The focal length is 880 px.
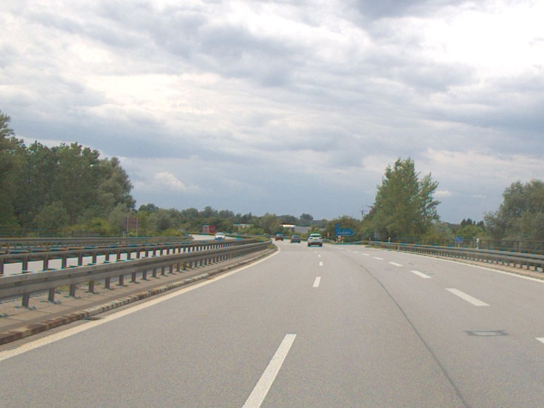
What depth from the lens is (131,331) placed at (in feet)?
46.8

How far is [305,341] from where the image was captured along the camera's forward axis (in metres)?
12.6

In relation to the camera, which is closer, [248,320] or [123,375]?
[123,375]

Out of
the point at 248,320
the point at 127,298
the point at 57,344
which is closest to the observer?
the point at 57,344

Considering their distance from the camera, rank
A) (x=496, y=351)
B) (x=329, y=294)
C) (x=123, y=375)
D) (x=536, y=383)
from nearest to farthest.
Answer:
(x=536, y=383) → (x=123, y=375) → (x=496, y=351) → (x=329, y=294)

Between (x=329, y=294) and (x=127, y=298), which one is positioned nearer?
(x=127, y=298)

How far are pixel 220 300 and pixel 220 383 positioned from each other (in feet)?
37.5

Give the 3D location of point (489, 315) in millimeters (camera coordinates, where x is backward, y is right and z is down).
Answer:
(-16120, 4056, 1996)

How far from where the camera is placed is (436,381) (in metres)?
9.13

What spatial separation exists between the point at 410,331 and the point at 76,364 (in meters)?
5.45

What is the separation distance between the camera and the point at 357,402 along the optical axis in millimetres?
8042

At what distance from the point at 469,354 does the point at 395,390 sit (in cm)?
299

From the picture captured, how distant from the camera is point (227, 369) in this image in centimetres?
1015

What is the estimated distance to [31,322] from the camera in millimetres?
14569

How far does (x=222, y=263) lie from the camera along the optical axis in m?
40.9

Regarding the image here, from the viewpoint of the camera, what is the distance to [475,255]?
4869cm

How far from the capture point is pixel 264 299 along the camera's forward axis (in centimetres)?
2079

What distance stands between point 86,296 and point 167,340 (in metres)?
6.81

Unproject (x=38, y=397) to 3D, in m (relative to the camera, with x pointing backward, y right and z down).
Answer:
(-8.57, -2.19, 1.74)

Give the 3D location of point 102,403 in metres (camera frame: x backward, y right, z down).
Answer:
(-8.25, -1.54, 1.74)

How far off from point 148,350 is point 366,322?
15.5 ft

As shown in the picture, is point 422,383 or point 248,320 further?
point 248,320

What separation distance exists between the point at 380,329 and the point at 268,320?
254cm
